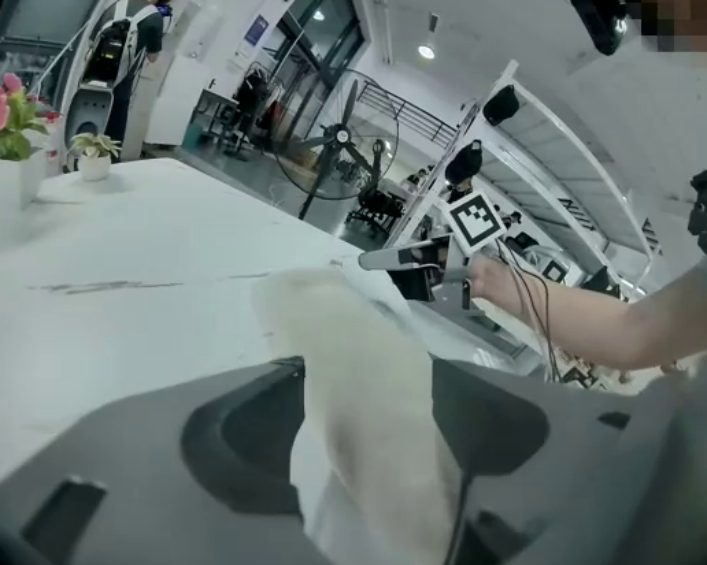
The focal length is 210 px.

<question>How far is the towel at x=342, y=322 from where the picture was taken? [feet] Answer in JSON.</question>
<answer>{"estimate_ft": 1}</answer>
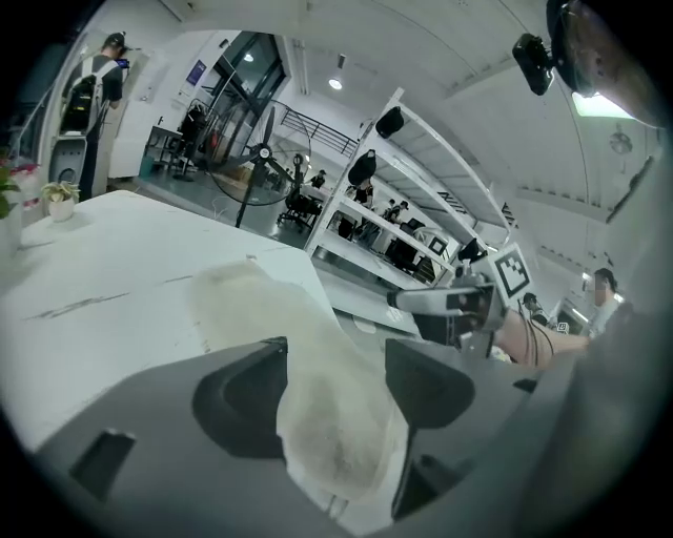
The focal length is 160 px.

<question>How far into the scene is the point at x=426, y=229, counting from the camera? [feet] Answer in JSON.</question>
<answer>{"estimate_ft": 5}</answer>
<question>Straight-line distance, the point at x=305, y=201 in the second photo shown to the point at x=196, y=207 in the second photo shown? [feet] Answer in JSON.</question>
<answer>{"estimate_ft": 5}</answer>
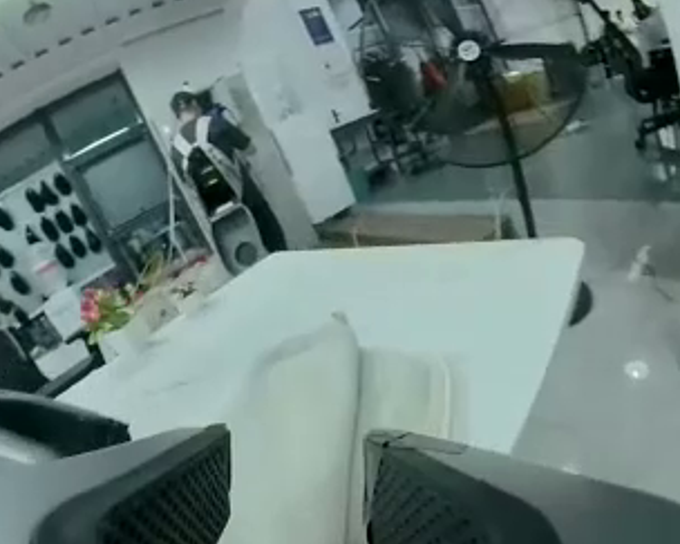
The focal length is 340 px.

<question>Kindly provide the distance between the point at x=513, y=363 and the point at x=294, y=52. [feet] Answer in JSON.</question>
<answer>{"estimate_ft": 13}</answer>
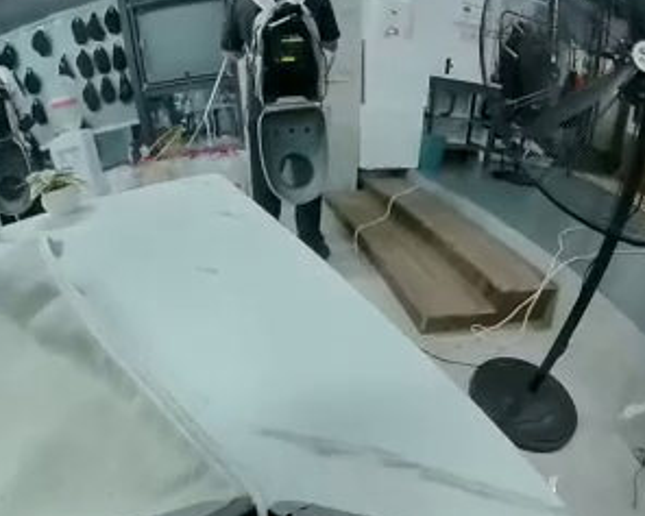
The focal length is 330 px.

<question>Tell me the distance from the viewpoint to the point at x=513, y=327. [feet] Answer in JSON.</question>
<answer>{"estimate_ft": 5}</answer>
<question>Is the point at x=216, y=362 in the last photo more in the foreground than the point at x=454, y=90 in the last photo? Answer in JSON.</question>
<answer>{"estimate": true}</answer>
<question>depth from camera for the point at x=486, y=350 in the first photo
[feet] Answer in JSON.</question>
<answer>{"estimate_ft": 6}</answer>
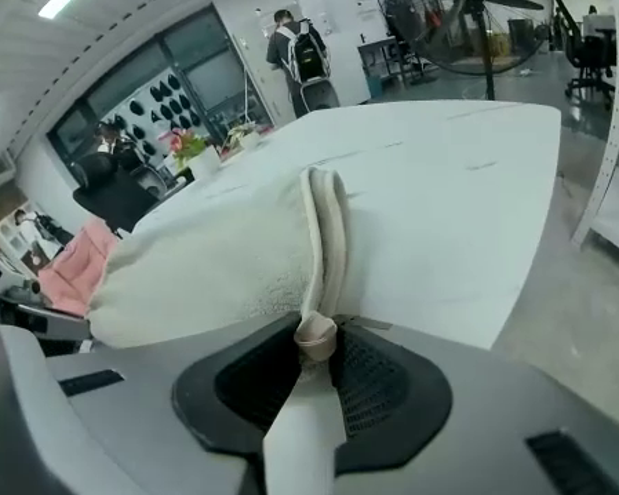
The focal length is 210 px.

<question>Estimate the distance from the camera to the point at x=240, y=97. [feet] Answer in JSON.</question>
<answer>{"estimate_ft": 8}</answer>
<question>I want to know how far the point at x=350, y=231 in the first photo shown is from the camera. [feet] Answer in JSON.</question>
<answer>{"estimate_ft": 8}</answer>
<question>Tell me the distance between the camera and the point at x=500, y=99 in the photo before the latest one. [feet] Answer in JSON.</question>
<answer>{"estimate_ft": 10}</answer>
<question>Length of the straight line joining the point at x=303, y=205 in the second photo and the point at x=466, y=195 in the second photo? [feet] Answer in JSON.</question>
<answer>{"estimate_ft": 7}</answer>
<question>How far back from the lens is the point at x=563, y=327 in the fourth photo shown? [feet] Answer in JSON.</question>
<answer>{"estimate_ft": 3}</answer>
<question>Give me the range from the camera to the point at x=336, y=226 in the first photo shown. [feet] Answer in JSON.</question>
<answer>{"estimate_ft": 7}</answer>
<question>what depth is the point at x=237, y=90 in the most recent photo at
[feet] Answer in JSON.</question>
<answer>{"estimate_ft": 8}</answer>
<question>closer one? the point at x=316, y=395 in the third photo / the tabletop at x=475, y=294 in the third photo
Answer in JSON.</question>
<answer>{"estimate": "point at x=316, y=395 in the third photo"}</answer>
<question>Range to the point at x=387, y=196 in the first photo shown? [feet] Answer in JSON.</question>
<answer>{"estimate_ft": 8}</answer>
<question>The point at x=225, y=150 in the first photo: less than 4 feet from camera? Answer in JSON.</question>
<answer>{"estimate": false}</answer>
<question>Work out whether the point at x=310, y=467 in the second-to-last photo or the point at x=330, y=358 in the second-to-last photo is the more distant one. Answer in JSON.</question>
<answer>{"estimate": "point at x=330, y=358 in the second-to-last photo"}</answer>
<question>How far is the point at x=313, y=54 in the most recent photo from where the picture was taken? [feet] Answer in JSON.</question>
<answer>{"estimate_ft": 5}</answer>
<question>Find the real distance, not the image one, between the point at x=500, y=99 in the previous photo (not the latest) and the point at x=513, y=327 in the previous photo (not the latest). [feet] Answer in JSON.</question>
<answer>{"estimate_ft": 8}</answer>
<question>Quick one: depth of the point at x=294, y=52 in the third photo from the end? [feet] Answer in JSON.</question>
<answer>{"estimate_ft": 11}</answer>
